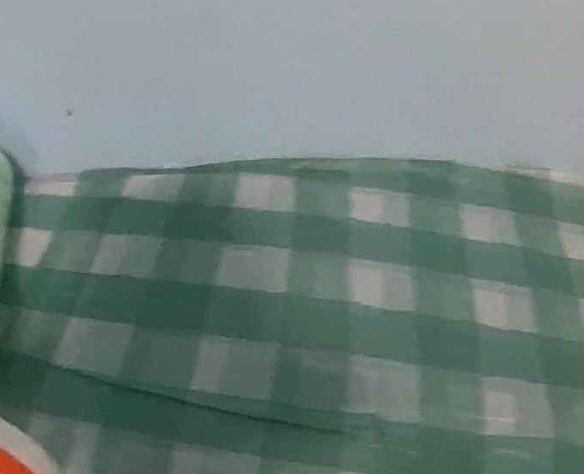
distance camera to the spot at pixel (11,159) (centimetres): 31.6
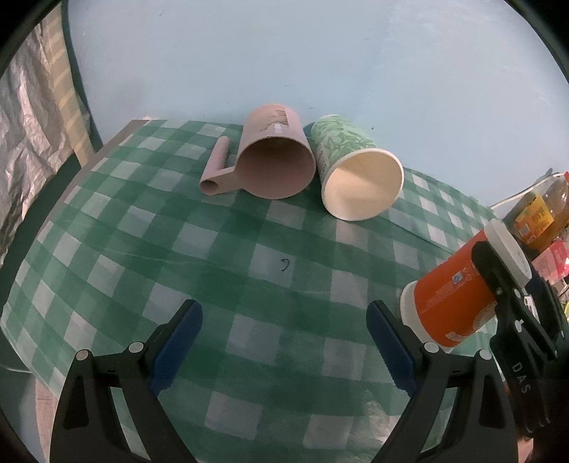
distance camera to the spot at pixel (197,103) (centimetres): 27.4
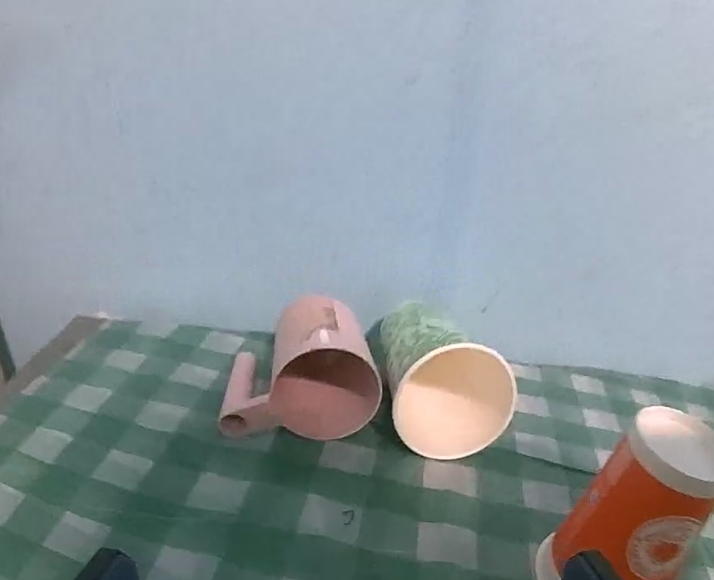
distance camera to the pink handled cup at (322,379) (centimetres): 38.0
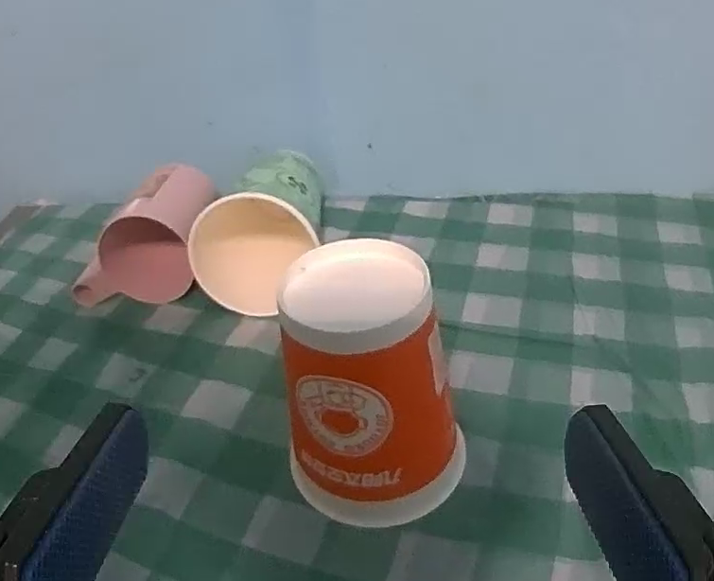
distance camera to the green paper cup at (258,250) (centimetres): 39.2
